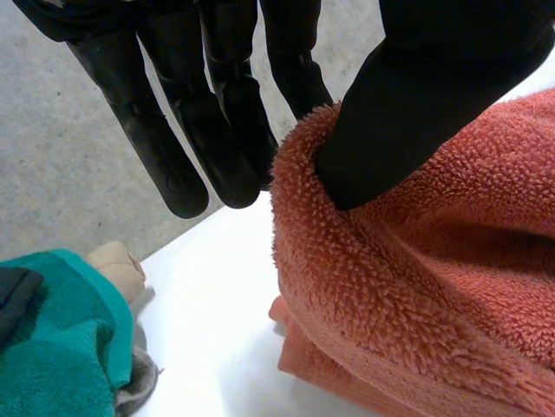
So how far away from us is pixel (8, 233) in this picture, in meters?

0.557 m.

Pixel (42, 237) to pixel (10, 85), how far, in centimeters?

24.9 cm.

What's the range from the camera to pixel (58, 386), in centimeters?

22.9 cm.

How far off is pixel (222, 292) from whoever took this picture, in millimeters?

357 mm.

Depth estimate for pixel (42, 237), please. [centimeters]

57.8 cm.

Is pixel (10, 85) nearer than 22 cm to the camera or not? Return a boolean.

False

